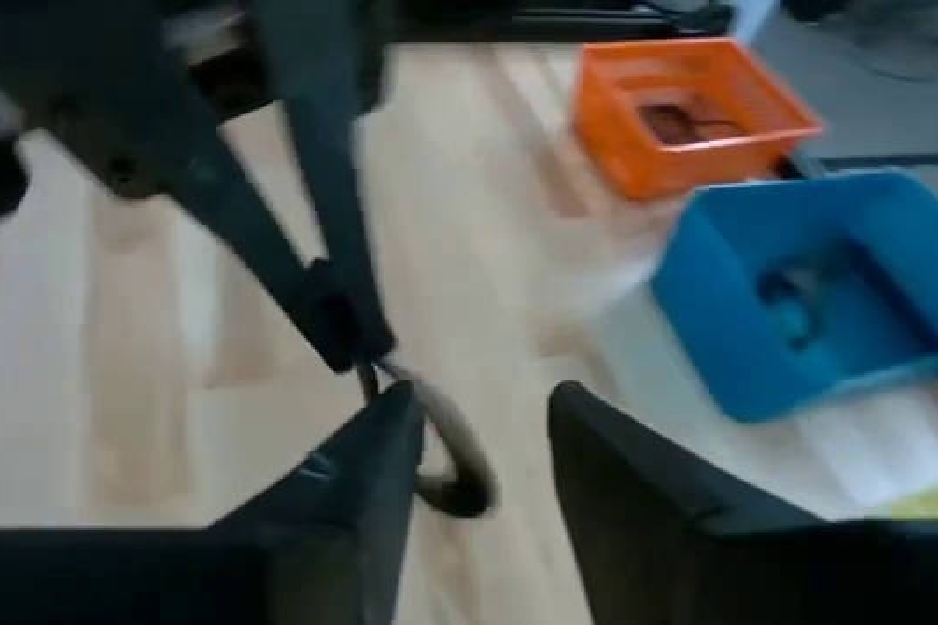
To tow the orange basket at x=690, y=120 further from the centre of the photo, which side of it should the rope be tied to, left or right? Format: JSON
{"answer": "right"}
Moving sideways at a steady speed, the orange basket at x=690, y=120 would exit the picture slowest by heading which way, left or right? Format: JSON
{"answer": "left"}
